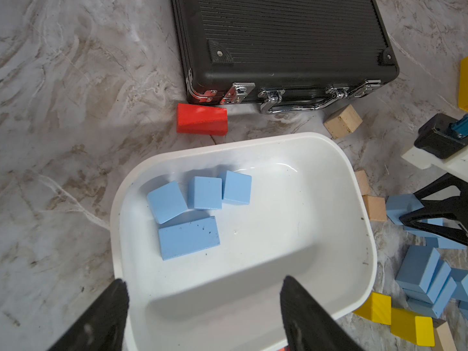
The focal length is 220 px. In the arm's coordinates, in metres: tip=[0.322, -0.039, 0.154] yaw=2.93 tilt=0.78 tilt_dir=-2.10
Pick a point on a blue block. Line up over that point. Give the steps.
Blue block: at (185, 238)
Where the gripper would land: (167, 253)
Gap right in the image ≈ 0.018 m
Gap up in the image ≈ 0.013 m
Image right, in the arm's axes = (cos(yaw), sin(yaw)) = (cos(2.93), sin(2.93)) = (-0.978, 0.210)
Image up, in the arm's axes = (-sin(yaw), cos(yaw)) = (-0.210, -0.978)
Move = gap right × image right + gap up × image up = 0.018 × (-0.978, 0.210) + 0.013 × (-0.210, -0.978) = (-0.020, -0.009) m
New position = tip + move = (0.322, -0.039) + (-0.020, -0.009) = (0.302, -0.048) m
Distance to move = √((-0.020)² + (-0.009)²) = 0.022 m
Lined up to begin with (within 0.02 m)? 0.022 ≥ 0.02, so no
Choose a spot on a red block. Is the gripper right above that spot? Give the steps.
Red block: at (200, 120)
Where the gripper would land: (167, 253)
Gap right in the image ≈ 0.033 m
Gap up in the image ≈ 0.134 m
Image right, in the arm's axes = (cos(yaw), sin(yaw)) = (cos(2.93), sin(2.93)) = (-0.978, 0.210)
Image up, in the arm's axes = (-sin(yaw), cos(yaw)) = (-0.210, -0.978)
Move = gap right × image right + gap up × image up = 0.033 × (-0.978, 0.210) + 0.134 × (-0.210, -0.978) = (-0.060, -0.124) m
New position = tip + move = (0.322, -0.039) + (-0.060, -0.124) = (0.262, -0.163) m
Distance to move = √((-0.060)² + (-0.124)²) = 0.138 m
Lined up (within 0.02 m)? 0.138 ≥ 0.02, so no
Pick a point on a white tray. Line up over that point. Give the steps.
White tray: at (205, 297)
Where the gripper would land: (167, 253)
Gap right in the image ≈ 0.042 m
Gap up in the image ≈ -0.043 m
Image right, in the arm's axes = (cos(yaw), sin(yaw)) = (cos(2.93), sin(2.93)) = (-0.978, 0.210)
Image up, in the arm's axes = (-sin(yaw), cos(yaw)) = (-0.210, -0.978)
Move = gap right × image right + gap up × image up = 0.042 × (-0.978, 0.210) + (-0.043) × (-0.210, -0.978) = (-0.032, 0.051) m
New position = tip + move = (0.322, -0.039) + (-0.032, 0.051) = (0.290, 0.012) m
Distance to move = √((-0.032)² + 0.051²) = 0.060 m
Lined up to begin with (within 0.02 m)? 0.060 ≥ 0.02, so no
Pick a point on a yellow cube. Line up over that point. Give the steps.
Yellow cube: at (375, 309)
Where the gripper would land: (167, 253)
Gap right in the image ≈ 0.240 m
Gap up in the image ≈ -0.065 m
Image right, in the arm's axes = (cos(yaw), sin(yaw)) = (cos(2.93), sin(2.93)) = (-0.978, 0.210)
Image up, in the arm's axes = (-sin(yaw), cos(yaw)) = (-0.210, -0.978)
Move = gap right × image right + gap up × image up = 0.240 × (-0.978, 0.210) + (-0.065) × (-0.210, -0.978) = (-0.221, 0.114) m
New position = tip + move = (0.322, -0.039) + (-0.221, 0.114) = (0.101, 0.075) m
Distance to move = √((-0.221)² + 0.114²) = 0.249 m
Lined up to begin with (within 0.02 m)? 0.249 ≥ 0.02, so no
